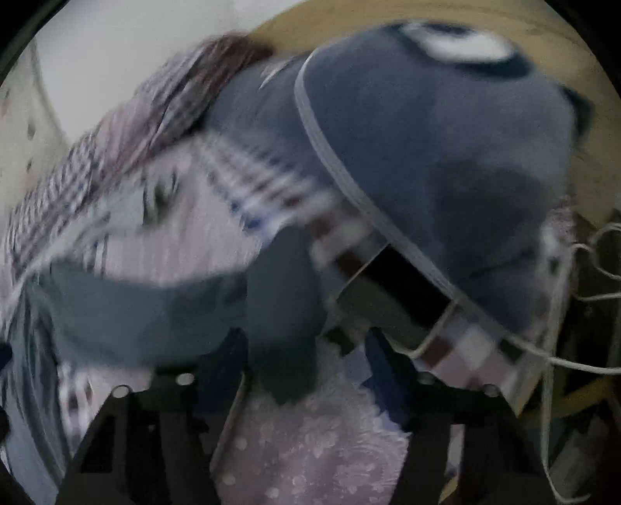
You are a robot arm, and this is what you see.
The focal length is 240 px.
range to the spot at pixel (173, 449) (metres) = 0.043
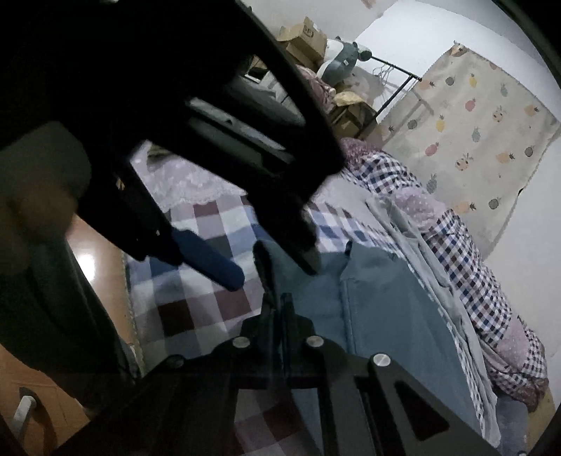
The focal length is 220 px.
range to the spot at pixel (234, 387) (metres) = 0.061
